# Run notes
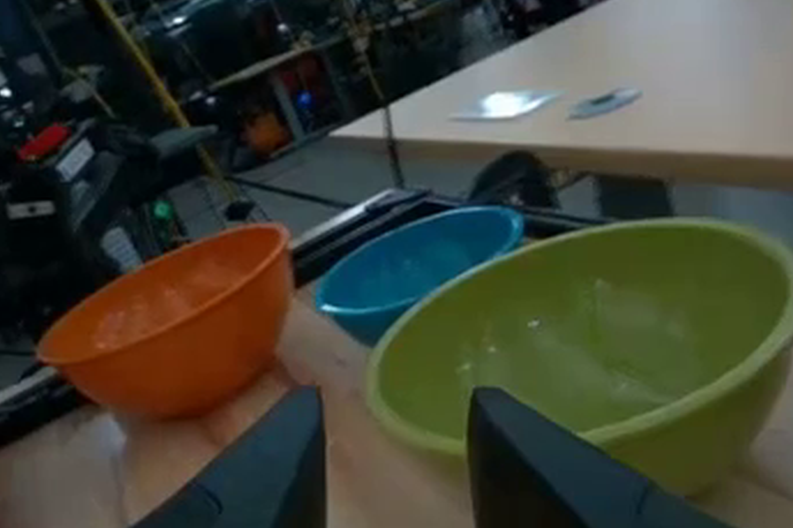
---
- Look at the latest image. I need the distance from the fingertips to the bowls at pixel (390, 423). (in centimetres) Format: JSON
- {"estimate_cm": 20.5}
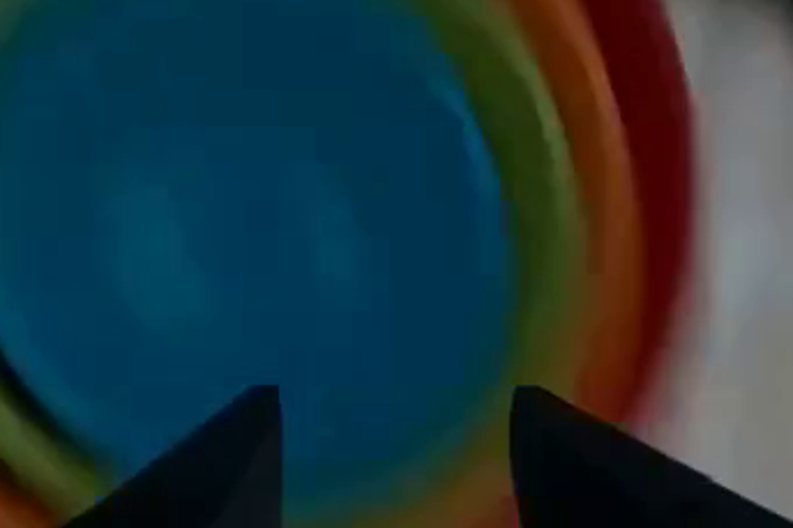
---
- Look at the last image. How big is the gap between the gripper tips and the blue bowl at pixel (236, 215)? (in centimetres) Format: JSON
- {"estimate_cm": 11.8}
